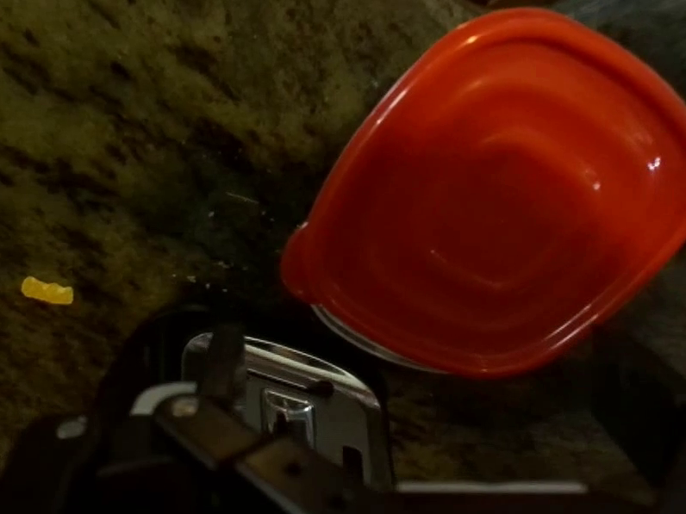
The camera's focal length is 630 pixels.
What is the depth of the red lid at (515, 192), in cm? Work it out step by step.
Physical span ≈ 15.6 cm
Endpoints: (397, 353), (622, 48)
Span in pixels = √((622 - 397)² + (353 - 48)²) = 379 px
Depth = focal length · physical span / span in pixels = 630 · 15.6 / 379 = 25.9 cm
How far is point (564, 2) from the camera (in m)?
0.32
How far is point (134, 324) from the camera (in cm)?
40.6
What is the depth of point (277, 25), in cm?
30.8
